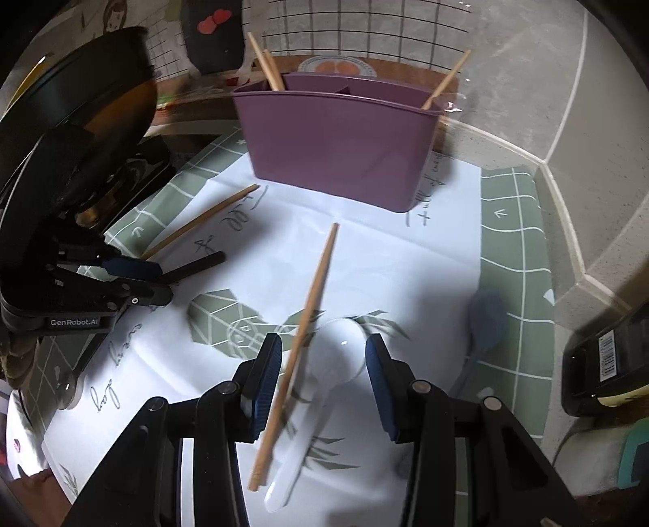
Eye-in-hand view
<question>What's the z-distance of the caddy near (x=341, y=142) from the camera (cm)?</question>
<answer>Approximately 18.4 centimetres</answer>
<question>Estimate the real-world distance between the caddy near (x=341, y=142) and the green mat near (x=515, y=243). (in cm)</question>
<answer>Approximately 18.9 centimetres</answer>
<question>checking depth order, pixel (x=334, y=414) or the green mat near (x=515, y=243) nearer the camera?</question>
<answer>Pixel (x=334, y=414)</answer>
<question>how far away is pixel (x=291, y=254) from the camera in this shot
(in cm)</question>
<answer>Approximately 19.9 centimetres</answer>
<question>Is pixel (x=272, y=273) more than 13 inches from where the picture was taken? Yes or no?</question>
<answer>No</answer>
